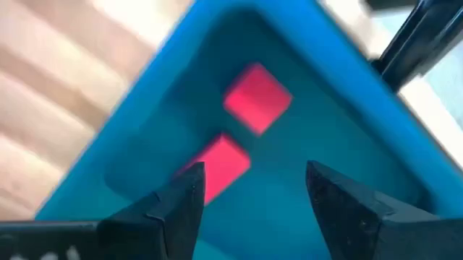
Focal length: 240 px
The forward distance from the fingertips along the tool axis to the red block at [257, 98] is 0.04 m.
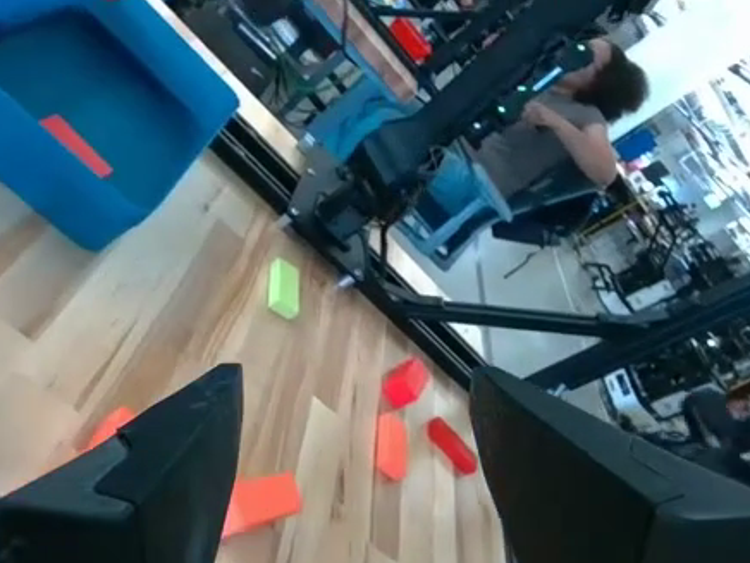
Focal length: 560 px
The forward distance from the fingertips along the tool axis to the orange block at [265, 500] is 0.22 m.
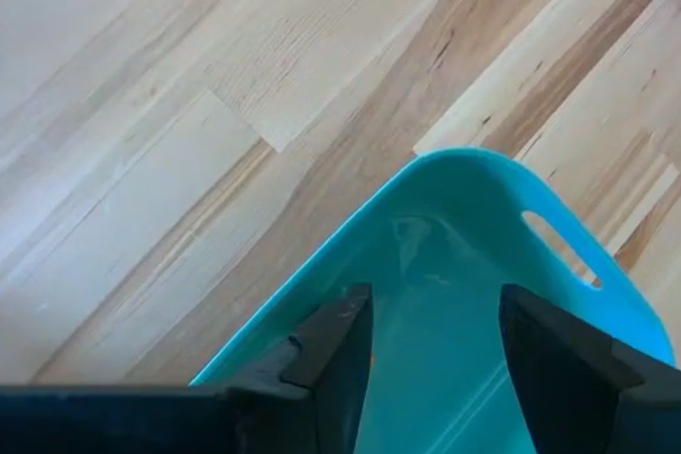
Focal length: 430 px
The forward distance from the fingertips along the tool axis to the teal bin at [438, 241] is 0.11 m.
